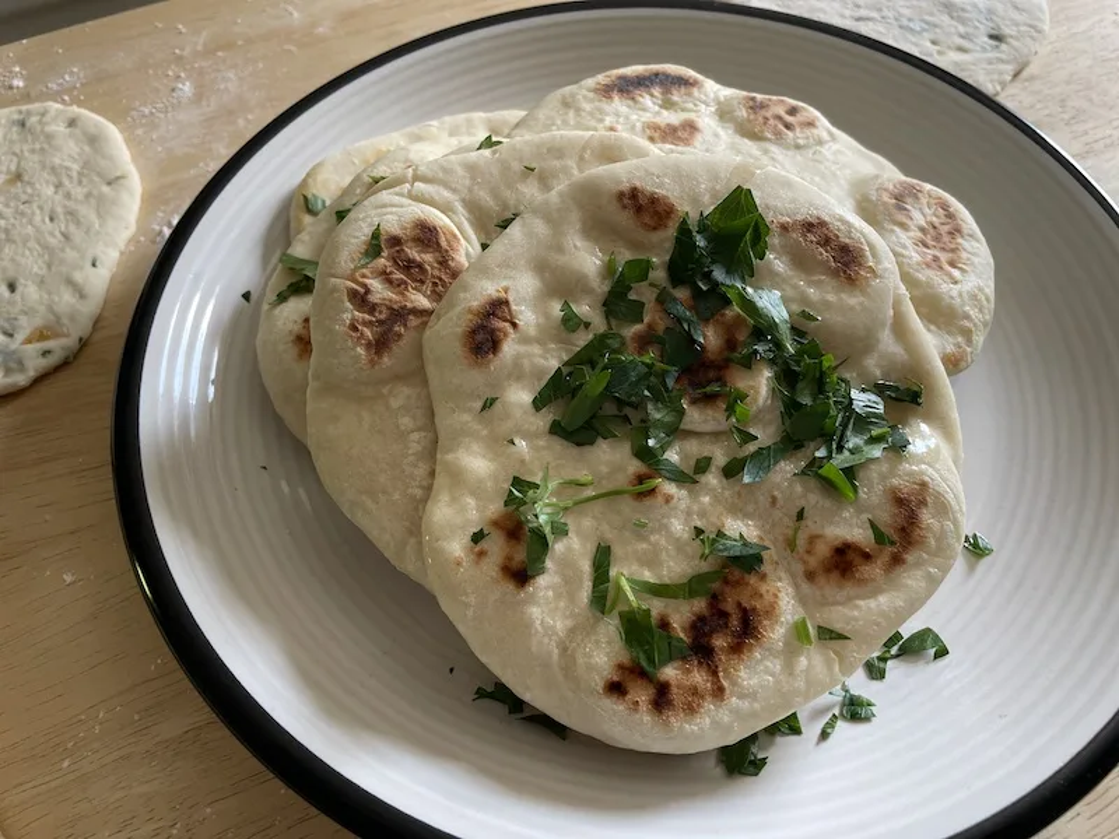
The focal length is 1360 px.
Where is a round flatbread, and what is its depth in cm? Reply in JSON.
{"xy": [655, 529], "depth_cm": 32.4}
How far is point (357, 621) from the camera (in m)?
0.344
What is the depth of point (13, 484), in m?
0.381
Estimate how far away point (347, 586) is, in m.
0.349
